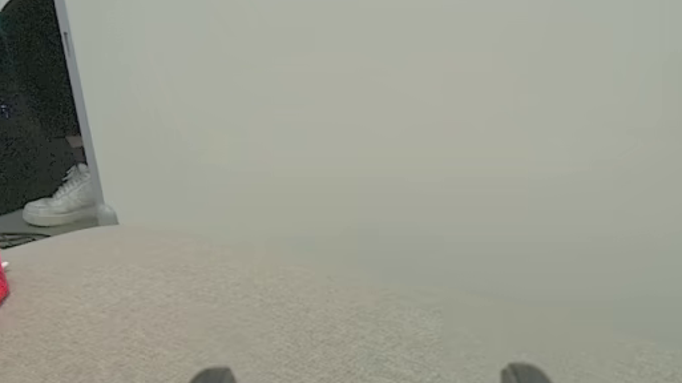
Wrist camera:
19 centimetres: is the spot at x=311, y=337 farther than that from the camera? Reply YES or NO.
YES
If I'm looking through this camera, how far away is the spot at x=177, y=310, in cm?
Depth: 44.5 centimetres.
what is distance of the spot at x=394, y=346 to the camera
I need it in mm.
385 millimetres or so.
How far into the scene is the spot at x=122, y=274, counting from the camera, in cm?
51.9 centimetres from the camera.
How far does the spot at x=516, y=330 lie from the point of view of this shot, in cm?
Depth: 40.2 centimetres.
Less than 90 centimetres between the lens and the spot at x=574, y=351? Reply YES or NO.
YES
